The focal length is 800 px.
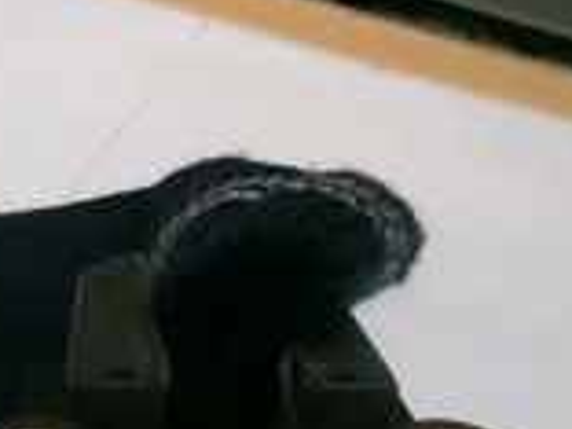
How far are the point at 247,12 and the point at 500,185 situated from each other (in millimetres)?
178

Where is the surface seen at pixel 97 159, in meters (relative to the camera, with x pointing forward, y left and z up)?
(0.280, 0.067, 0.020)

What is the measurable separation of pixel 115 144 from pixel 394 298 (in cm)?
11.3

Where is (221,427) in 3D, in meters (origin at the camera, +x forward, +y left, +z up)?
(0.092, 0.007, -0.025)

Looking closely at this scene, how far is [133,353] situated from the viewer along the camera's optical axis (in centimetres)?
8.2

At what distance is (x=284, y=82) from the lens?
35.1 cm

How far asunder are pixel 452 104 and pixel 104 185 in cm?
16.5

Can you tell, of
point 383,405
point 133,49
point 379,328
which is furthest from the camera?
point 133,49

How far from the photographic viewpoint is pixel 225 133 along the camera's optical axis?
0.310 meters

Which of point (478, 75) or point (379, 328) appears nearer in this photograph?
point (379, 328)

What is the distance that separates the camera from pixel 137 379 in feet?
0.255

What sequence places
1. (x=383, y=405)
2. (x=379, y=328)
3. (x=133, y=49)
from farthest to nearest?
(x=133, y=49) > (x=379, y=328) > (x=383, y=405)

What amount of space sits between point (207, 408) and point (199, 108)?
0.780 feet

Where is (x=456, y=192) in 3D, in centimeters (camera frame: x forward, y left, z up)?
(31.1, -6.0, 0.7)

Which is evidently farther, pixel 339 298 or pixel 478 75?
pixel 478 75

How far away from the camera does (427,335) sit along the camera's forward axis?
0.813ft

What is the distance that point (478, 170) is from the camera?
32.6 centimetres

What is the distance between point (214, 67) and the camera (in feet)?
1.141

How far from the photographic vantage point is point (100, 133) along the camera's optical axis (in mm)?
292

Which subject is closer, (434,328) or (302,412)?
(302,412)

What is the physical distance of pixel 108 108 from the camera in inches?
12.05

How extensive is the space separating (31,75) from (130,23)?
6.7 centimetres
